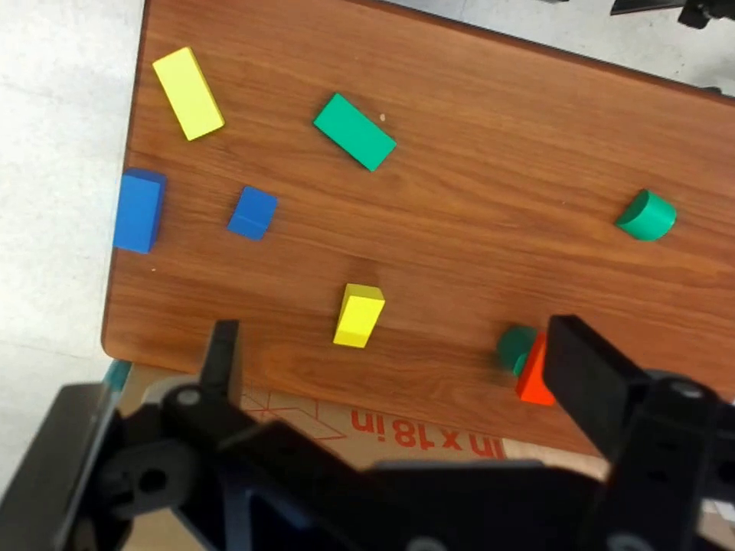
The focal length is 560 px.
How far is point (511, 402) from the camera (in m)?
0.520
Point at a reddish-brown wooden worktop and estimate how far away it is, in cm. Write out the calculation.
Pixel: (476, 206)
Opposite edges: (414, 417), (493, 36)
Span in the image = √((493 − 414)² + (417 − 36)²) = 389 px
Actual span ≈ 33.0 cm
Distance from the camera = focal length × actual span / span in the image = 560 × 33.0 / 389 = 47.5 cm
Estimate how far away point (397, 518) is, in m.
0.073
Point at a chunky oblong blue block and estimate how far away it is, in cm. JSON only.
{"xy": [138, 213], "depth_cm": 42.3}
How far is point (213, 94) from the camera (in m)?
0.421
